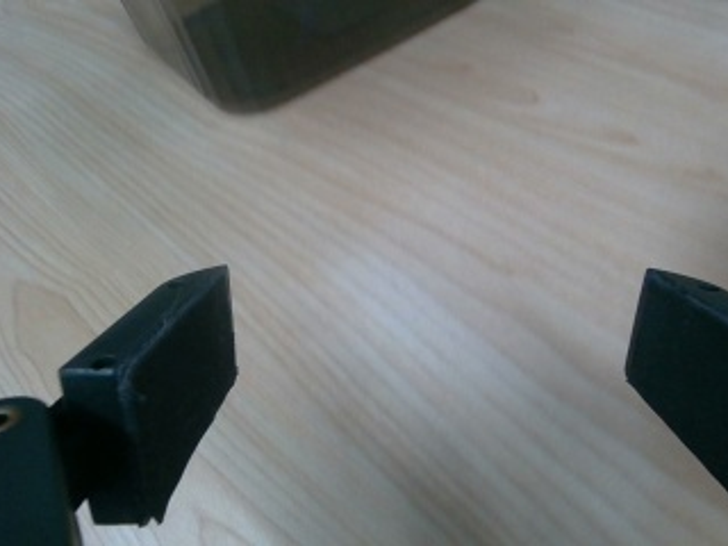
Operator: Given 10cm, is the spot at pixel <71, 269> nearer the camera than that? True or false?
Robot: false
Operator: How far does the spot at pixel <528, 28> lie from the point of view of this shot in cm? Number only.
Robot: 27.3
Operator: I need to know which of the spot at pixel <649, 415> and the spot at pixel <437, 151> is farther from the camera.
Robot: spot at pixel <437, 151>
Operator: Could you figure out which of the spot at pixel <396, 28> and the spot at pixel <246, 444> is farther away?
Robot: spot at pixel <396, 28>
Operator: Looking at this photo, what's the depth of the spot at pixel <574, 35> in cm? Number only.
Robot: 26.5
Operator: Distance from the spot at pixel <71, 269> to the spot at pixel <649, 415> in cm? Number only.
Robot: 21.7
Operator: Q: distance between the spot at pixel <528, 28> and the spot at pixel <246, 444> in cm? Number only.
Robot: 25.9
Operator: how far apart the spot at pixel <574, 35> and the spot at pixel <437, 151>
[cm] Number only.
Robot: 11.9
